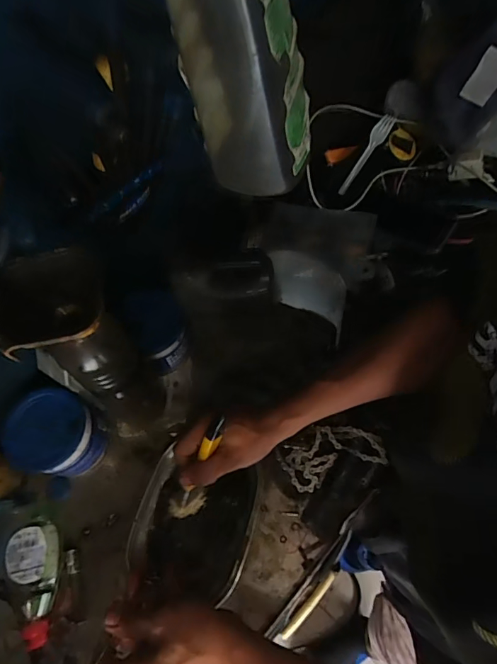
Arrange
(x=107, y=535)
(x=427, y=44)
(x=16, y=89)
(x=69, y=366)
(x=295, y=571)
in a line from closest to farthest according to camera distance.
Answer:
(x=16, y=89)
(x=69, y=366)
(x=295, y=571)
(x=107, y=535)
(x=427, y=44)

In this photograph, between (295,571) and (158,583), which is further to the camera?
(295,571)

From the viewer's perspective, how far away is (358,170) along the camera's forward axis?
70.2 centimetres

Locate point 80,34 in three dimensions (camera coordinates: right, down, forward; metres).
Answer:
(-0.123, -0.218, 0.325)

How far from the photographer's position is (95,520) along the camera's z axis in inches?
24.12

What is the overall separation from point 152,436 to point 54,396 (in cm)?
14.5

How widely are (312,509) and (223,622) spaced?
197 mm

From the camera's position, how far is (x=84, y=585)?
0.580 m

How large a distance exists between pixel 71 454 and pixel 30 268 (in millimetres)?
268

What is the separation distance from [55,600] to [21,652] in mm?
62

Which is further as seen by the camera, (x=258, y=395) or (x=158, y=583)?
(x=258, y=395)

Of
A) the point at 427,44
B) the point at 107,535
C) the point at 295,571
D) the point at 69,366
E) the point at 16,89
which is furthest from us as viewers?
the point at 427,44

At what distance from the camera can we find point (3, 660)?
551 mm

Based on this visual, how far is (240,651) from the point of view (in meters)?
0.380

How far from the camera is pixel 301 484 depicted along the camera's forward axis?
1.901 ft

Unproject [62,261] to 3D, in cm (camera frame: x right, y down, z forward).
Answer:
(-17.2, -6.6, 41.5)

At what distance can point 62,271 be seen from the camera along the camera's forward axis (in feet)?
1.376

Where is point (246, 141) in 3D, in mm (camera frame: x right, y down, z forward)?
(-1, -122, 282)

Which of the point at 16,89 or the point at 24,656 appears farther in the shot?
the point at 24,656

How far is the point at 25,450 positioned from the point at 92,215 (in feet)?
1.017

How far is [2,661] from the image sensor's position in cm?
55.0

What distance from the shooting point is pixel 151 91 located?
39.4cm

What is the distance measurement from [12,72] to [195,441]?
0.371 meters
